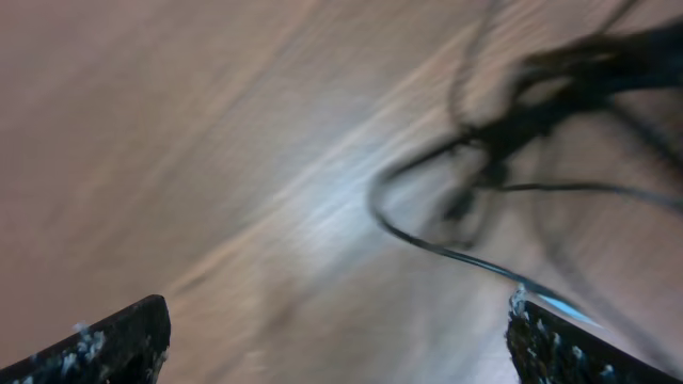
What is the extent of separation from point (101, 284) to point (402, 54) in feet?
1.043

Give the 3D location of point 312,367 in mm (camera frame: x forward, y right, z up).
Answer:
(261, -23, -132)

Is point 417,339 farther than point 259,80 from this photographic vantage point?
No

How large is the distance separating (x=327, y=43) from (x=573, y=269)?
0.271 meters

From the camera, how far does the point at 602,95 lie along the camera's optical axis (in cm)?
28.0

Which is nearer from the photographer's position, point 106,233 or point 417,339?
point 417,339

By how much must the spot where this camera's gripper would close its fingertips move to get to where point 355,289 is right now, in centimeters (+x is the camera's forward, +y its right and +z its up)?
(17.3, 1.1, -4.1)

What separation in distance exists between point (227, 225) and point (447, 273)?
179mm

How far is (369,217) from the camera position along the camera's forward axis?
0.909 feet

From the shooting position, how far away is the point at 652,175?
0.266 m

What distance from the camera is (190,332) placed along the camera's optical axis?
27.2cm

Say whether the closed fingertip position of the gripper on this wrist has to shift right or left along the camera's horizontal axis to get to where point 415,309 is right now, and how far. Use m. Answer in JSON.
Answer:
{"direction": "right", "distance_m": 0.056}

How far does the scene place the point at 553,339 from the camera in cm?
7.6

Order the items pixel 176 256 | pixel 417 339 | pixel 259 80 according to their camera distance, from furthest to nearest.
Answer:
pixel 259 80 → pixel 176 256 → pixel 417 339

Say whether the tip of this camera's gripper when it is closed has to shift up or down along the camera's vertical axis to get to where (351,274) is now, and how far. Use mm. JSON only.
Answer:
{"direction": "down", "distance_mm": 30}

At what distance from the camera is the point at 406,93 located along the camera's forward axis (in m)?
0.292

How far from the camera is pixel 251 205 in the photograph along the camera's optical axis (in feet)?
0.937

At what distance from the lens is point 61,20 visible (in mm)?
331

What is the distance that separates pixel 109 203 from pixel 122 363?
0.877 feet

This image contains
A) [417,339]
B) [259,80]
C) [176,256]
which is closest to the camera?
[417,339]

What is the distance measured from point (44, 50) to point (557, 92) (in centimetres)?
46.6

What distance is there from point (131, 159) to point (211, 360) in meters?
0.182

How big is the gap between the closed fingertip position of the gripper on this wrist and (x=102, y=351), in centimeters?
5.4

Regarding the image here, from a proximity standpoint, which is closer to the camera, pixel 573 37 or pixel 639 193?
pixel 639 193

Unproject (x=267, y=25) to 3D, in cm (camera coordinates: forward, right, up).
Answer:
(31.3, -6.9, 15.2)

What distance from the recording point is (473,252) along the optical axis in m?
0.267

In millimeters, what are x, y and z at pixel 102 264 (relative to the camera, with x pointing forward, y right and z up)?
(287, -200, -60)
